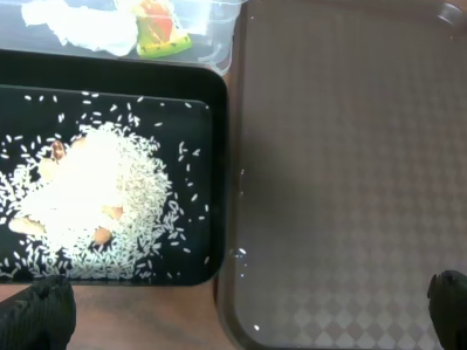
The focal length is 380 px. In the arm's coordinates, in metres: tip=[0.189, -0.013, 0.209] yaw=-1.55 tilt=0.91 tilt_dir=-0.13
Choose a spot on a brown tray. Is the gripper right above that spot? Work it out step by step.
Brown tray: at (380, 200)
Going straight down, the gripper lands at: (195, 323)
Offset right in the image ≈ 0.167 m
Offset up in the image ≈ 0.109 m
Image right, in the arm's axes = (cos(yaw), sin(yaw)) = (cos(-1.55), sin(-1.55)) = (0.021, -1.000)
Image up, in the arm's axes = (-sin(yaw), cos(yaw)) = (1.000, 0.021)
Move = offset right · image right + offset up · image up = 0.167 · (0.021, -1.000) + 0.109 · (1.000, 0.021) = (0.113, -0.165) m
Target = tip + move = (0.189, -0.013) + (0.113, -0.165) = (0.302, -0.178) m
Distance to move = √(0.113² + (-0.165)²) = 0.200 m
Lined up (within 0.02 m)? 0.200 ≥ 0.02, so no
